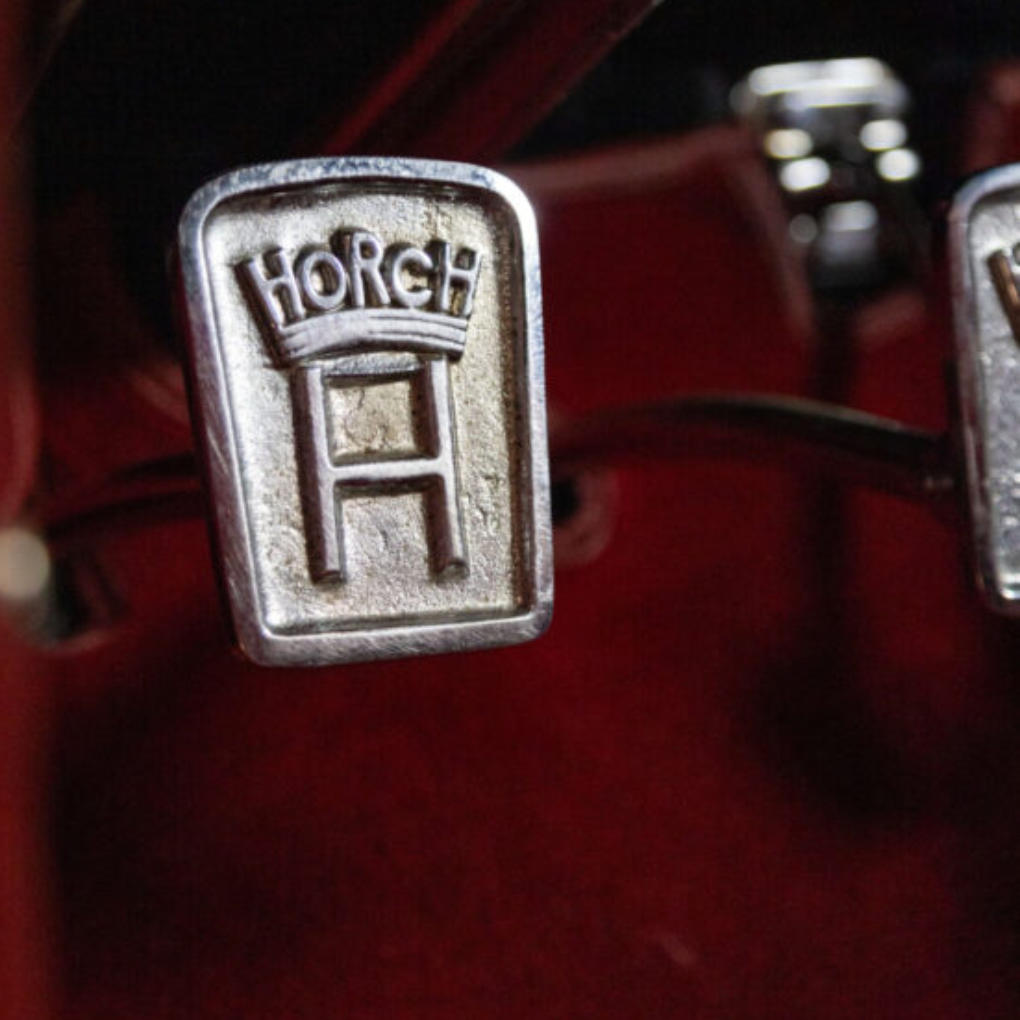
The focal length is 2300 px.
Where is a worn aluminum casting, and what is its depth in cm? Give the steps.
Pixel: (373, 406)
Opposite edges: (341, 160), (402, 654)
Size in the image = sqrt((402 - 341)^2 + (654 - 160)^2) = 498 px
Physical size ≈ 8.3 cm
Distance from the camera = focal length * physical size / size in the image = 2300 * 8.3 / 498 = 38.3 cm
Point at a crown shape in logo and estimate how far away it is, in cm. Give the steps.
Pixel: (363, 297)
Opposite edges: (248, 298), (474, 293)
Size in the image = sqrt((474 - 248)^2 + (298 - 293)^2) = 226 px
Physical size ≈ 3.7 cm
Distance from the camera = focal length * physical size / size in the image = 2300 * 3.7 / 226 = 37.7 cm
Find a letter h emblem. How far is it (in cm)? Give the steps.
Pixel: (380, 463)
Opposite edges: (363, 360), (434, 572)
Size in the image = sqrt((434 - 363)^2 + (572 - 360)^2) = 224 px
Physical size ≈ 3.7 cm
Distance from the camera = focal length * physical size / size in the image = 2300 * 3.7 / 224 = 38.0 cm
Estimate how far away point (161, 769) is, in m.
0.539
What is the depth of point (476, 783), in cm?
55.2
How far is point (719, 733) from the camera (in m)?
0.575
